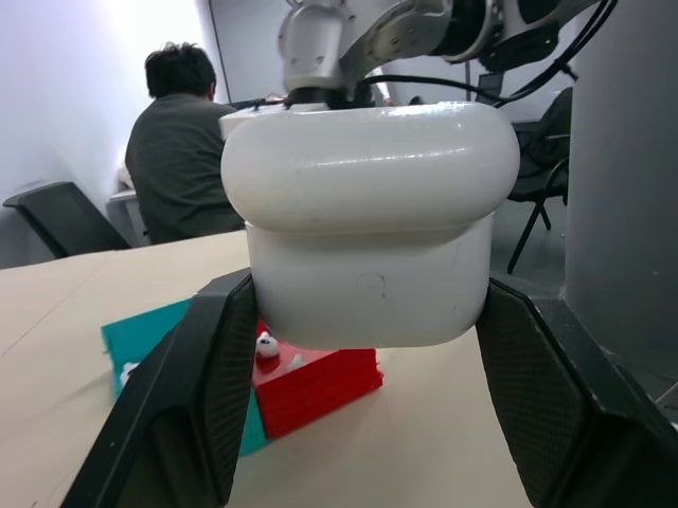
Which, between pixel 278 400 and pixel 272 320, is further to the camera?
pixel 278 400

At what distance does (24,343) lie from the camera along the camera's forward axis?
16.91 inches

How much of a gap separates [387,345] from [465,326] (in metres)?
0.017

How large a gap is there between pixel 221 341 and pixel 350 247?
2.9 cm

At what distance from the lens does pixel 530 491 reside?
70 millimetres

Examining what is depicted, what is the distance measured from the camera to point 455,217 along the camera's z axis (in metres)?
0.075

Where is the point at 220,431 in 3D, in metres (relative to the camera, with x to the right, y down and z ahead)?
(-0.019, 0.029, 0.067)

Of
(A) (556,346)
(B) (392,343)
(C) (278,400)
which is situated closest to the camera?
(A) (556,346)

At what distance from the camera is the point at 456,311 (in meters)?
0.084

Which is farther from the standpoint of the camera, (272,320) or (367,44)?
(367,44)

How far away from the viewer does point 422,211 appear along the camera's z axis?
7.3cm

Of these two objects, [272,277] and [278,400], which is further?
[278,400]

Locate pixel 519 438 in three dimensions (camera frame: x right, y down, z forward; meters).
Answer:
(0.033, 0.034, 0.074)

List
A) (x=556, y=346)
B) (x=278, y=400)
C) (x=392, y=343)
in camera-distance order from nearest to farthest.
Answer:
(x=556, y=346) < (x=392, y=343) < (x=278, y=400)

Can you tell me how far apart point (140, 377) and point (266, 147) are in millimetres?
44

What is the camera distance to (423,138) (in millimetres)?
72

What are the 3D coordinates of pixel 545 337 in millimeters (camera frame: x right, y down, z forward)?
(34, 14, 67)

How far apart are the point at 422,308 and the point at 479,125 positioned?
1.43 inches

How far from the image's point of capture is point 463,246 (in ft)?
0.262

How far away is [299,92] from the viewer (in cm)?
29.5

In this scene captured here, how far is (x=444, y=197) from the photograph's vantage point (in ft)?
0.236

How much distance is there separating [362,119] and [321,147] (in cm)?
1.0
